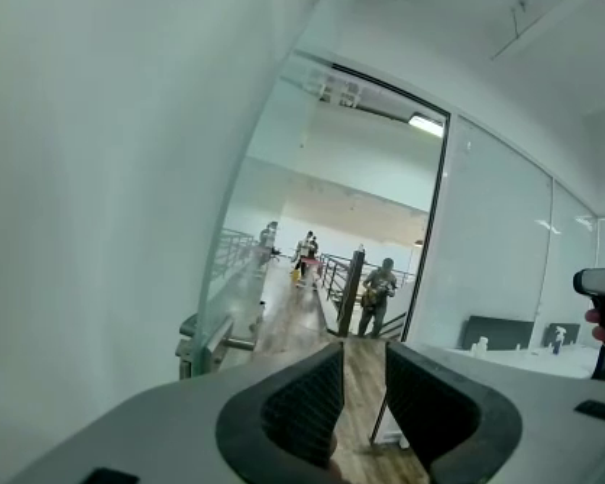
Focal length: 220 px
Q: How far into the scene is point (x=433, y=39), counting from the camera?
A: 42.6 in
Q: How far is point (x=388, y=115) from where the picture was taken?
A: 112.2 in
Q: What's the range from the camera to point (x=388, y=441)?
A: 43.4 in
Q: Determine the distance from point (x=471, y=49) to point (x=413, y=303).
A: 82.4 in
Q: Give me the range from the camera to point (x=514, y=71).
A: 41.9 in
